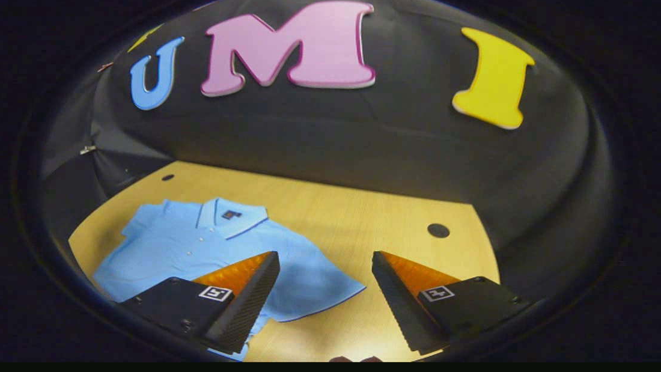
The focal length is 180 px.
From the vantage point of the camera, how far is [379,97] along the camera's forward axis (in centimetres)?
28.8

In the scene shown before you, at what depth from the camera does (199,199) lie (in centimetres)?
42.8

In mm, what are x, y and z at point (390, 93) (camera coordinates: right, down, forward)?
(110, -192, 275)

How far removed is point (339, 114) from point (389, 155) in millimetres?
156

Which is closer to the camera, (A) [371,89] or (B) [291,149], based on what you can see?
(A) [371,89]

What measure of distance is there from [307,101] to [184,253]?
1.460 feet

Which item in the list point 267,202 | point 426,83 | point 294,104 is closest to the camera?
point 426,83

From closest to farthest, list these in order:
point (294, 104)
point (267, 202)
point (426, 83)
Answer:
point (426, 83), point (294, 104), point (267, 202)

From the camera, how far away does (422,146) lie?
0.357 m

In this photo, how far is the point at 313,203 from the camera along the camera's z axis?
19.06 inches

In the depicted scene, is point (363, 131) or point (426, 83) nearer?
point (426, 83)

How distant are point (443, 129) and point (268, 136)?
1.308 ft

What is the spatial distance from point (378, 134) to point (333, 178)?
7.30 inches

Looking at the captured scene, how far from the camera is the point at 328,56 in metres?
0.229

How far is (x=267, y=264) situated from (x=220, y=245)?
0.270 metres

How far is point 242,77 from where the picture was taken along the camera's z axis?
27.2cm

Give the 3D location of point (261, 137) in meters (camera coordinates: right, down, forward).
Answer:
(-0.172, -0.137, 0.416)

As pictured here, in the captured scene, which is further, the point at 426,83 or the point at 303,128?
the point at 303,128

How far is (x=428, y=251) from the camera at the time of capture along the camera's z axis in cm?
35.4

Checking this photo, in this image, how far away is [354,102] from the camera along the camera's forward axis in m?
0.310

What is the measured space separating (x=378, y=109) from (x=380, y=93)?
1.61 inches

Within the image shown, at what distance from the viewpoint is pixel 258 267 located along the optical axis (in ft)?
0.360

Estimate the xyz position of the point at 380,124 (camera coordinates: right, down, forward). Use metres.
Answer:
(0.100, -0.142, 0.338)
